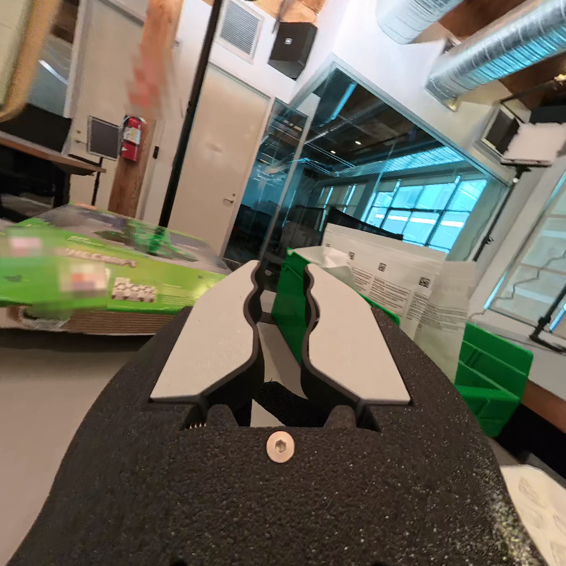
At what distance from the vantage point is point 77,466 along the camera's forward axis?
0.05m

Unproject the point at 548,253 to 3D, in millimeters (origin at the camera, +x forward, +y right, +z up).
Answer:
(2972, 3323, 363)

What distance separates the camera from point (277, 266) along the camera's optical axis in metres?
3.14

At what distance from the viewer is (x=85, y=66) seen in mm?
2735

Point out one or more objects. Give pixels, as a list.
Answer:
- green set box [91,275]

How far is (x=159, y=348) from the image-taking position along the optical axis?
7.5 centimetres

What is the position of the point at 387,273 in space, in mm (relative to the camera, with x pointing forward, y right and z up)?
(308, 135, 13)

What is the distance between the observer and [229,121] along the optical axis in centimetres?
325.4

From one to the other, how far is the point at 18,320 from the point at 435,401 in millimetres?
262

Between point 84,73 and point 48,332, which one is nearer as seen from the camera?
point 48,332

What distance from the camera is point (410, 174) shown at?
497.4cm

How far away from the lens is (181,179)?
10.988 ft

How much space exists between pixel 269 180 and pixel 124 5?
235.8 cm

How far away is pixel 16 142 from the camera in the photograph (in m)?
1.16

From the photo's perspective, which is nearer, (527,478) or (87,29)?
(527,478)

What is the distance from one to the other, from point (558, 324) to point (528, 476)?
391.8cm

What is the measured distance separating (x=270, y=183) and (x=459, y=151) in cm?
250.9
